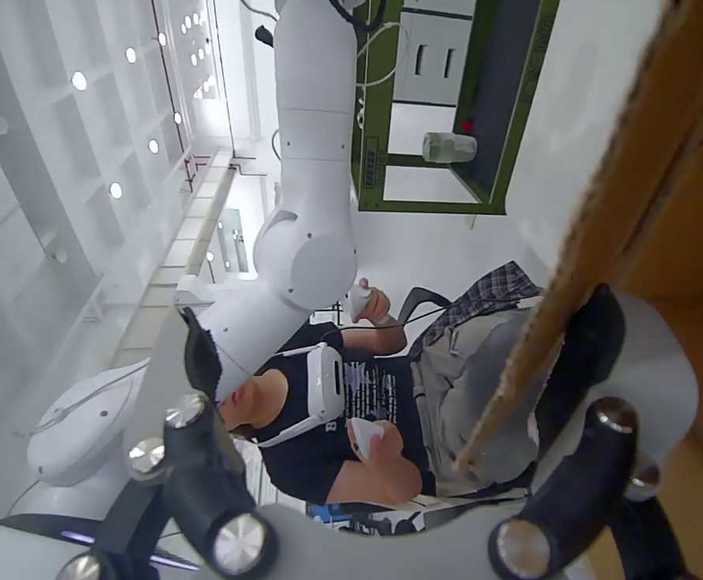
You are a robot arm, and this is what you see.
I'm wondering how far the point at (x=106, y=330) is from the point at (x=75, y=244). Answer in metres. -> 1.15 metres
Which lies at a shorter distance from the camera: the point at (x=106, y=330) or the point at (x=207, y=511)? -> The point at (x=207, y=511)
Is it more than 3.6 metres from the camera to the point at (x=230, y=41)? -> Yep
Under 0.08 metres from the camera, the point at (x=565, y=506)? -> Yep
